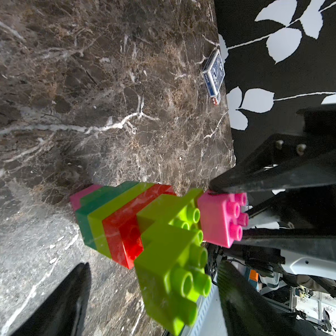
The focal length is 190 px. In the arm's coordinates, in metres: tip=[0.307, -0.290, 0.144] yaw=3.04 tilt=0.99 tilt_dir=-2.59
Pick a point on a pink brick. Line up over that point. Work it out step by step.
Pink brick: pixel (221, 221)
Spot straight below the gripper: (151, 269)
Error right in the image ≈ 0.052 m
Error up in the image ≈ 0.016 m
Image right, in the arm's axes = (cos(yaw), sin(yaw)) = (cos(3.04), sin(3.04)) = (-0.995, 0.101)
Image up, in the arm's axes = (-sin(yaw), cos(yaw)) = (-0.101, -0.995)
Move = error right × image right + error up × image up = 0.052 × (-0.995, 0.101) + 0.016 × (-0.101, -0.995) = (-0.053, -0.011) m
Target = tip + move = (0.307, -0.290) + (-0.053, -0.011) = (0.254, -0.301) m
Length of the move = √((-0.053)² + (-0.011)²) = 0.054 m
Lined up already (within 0.02 m)? 0.054 ≥ 0.02, so no
